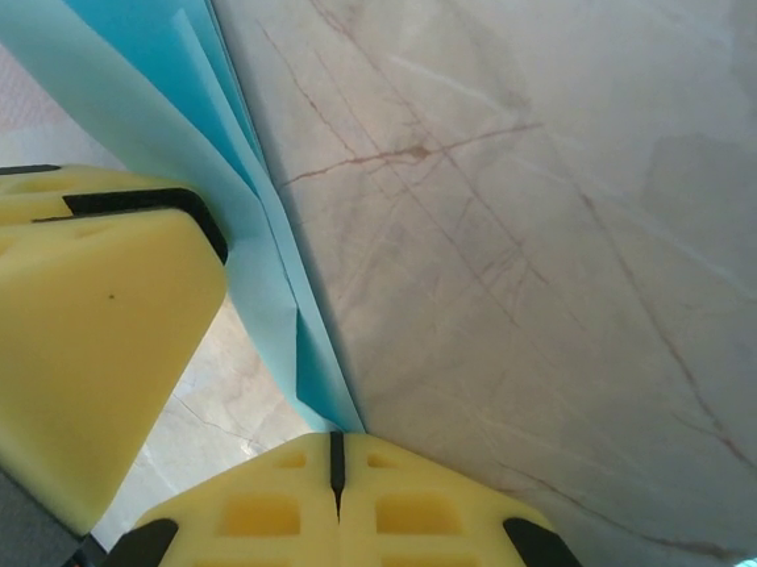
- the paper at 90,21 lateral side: left
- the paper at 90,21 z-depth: 85 mm
